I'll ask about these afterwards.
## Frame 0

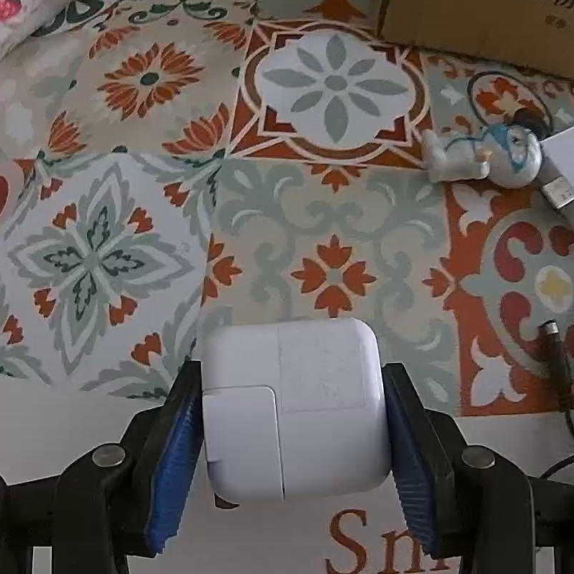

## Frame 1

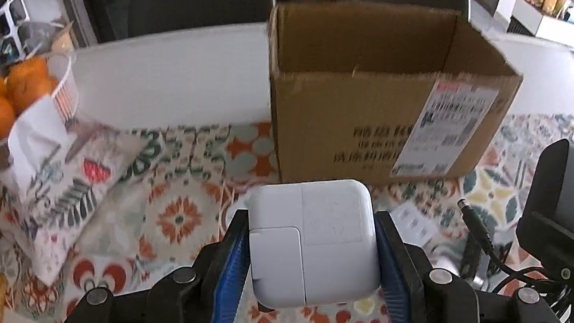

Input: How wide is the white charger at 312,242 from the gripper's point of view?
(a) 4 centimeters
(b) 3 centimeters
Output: a
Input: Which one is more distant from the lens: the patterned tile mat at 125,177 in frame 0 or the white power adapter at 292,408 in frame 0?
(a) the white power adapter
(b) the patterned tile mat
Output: b
